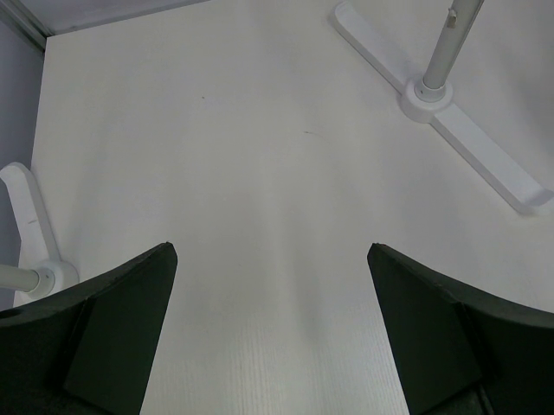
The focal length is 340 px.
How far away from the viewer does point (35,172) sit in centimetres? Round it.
about 48 cm

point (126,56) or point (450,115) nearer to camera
point (450,115)

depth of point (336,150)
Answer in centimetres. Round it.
about 42 cm

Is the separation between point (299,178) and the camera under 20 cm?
no

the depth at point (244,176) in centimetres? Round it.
about 43 cm

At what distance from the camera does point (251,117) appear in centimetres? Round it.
about 46 cm

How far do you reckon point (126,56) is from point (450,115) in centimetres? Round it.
about 48 cm

